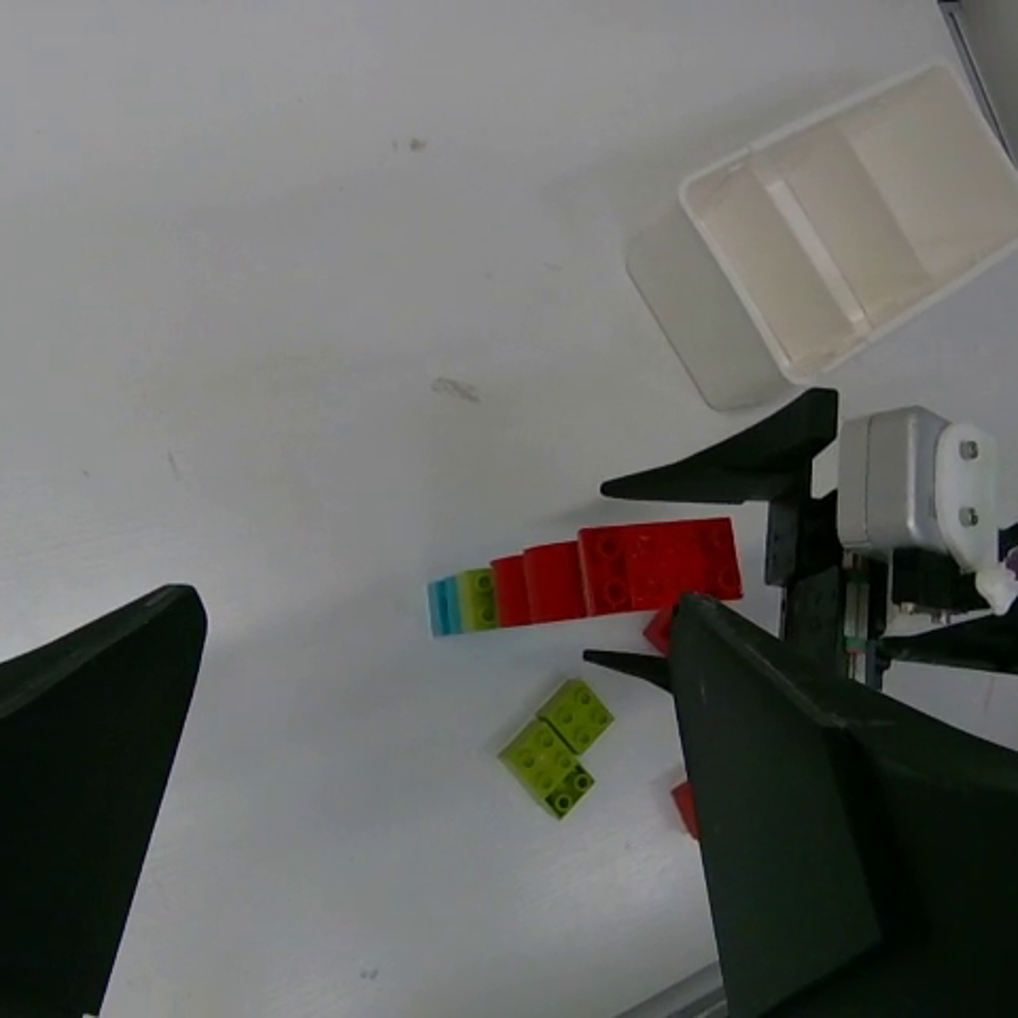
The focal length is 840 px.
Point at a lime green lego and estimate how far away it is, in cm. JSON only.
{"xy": [575, 711], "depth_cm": 48.7}
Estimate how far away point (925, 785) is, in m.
0.06
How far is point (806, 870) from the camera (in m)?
0.09
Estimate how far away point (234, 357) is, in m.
0.48
